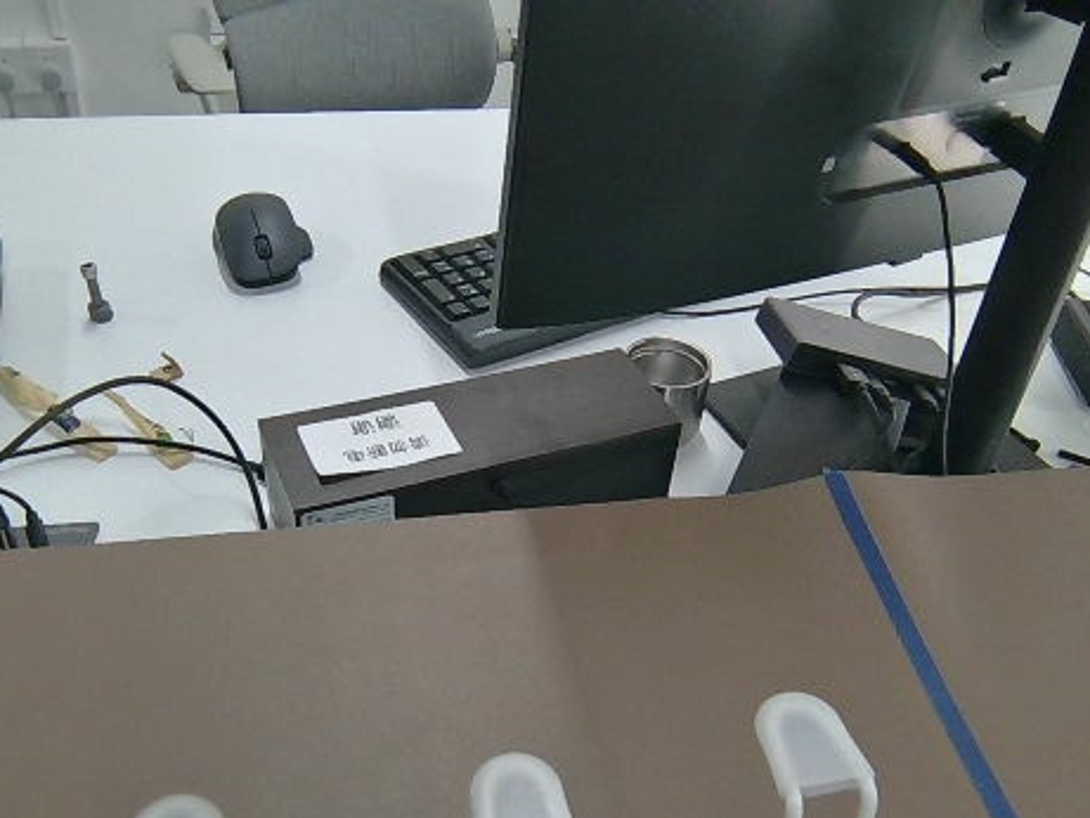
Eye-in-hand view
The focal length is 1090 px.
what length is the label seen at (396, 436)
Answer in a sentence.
Physically, the label seen at (396, 436) is about 0.080 metres in length.

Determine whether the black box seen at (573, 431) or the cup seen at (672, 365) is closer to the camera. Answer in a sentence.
Between the black box seen at (573, 431) and the cup seen at (672, 365), the one more in the foreground is the black box.

